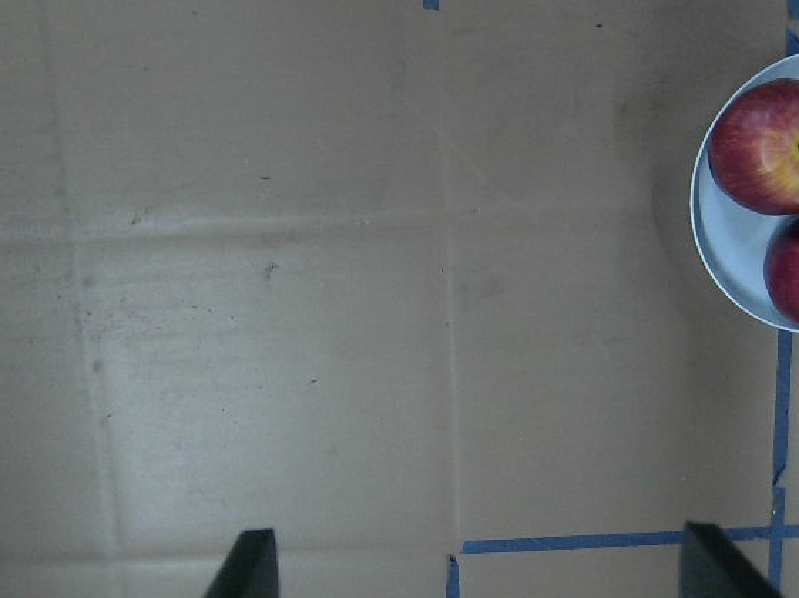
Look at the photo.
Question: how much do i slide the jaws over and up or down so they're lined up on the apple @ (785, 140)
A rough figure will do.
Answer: Needs 19 cm to the right and 13 cm up to point at the apple @ (785, 140).

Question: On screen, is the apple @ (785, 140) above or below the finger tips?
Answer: The apple @ (785, 140) appears above the finger tips in the frame.

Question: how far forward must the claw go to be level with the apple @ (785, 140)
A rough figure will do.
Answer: 22 cm.

